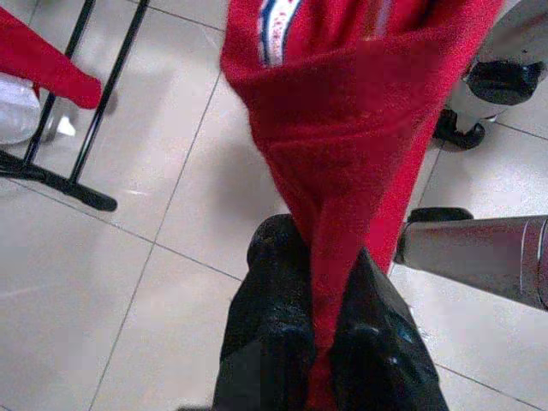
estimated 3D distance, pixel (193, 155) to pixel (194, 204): 12.0 cm
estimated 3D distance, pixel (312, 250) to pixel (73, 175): 100.6 cm
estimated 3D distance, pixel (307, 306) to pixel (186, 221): 82.6 cm
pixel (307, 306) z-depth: 6.0 cm
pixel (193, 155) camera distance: 85.2 cm
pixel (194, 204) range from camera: 85.1 cm
